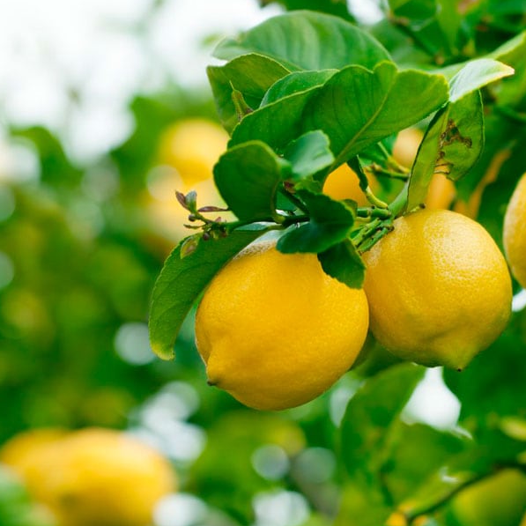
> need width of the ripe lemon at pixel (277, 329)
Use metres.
0.064
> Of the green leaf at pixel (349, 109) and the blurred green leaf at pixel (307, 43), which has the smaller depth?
green leaf
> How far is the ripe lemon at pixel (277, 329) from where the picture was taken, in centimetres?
51.9
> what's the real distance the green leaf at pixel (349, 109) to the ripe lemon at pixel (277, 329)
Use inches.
3.5
